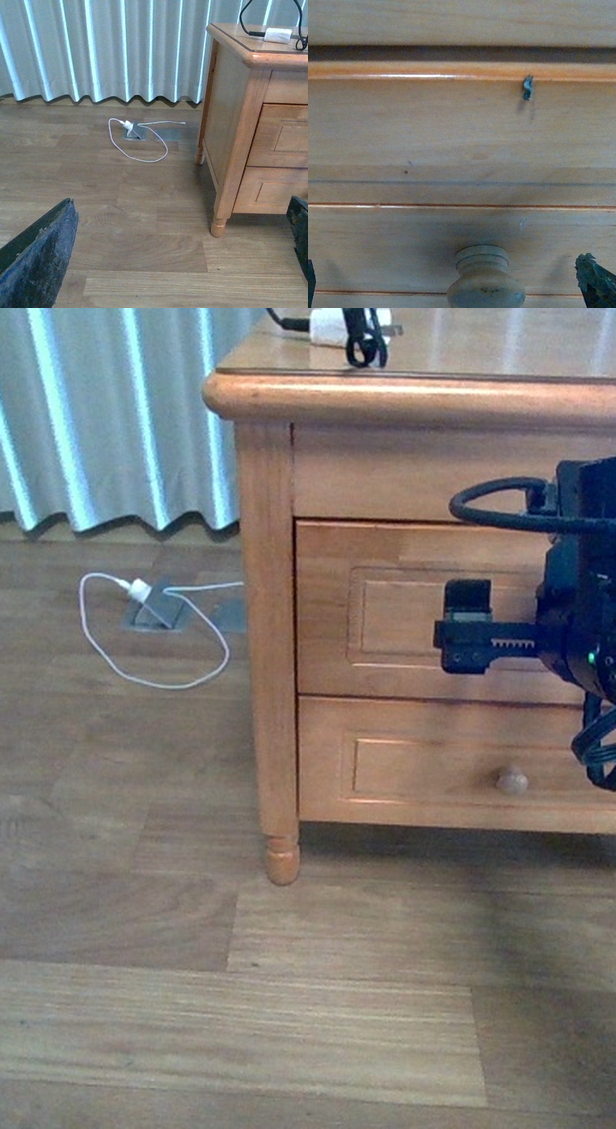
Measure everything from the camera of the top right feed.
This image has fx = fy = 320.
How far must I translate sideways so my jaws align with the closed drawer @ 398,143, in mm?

left: 11 millimeters

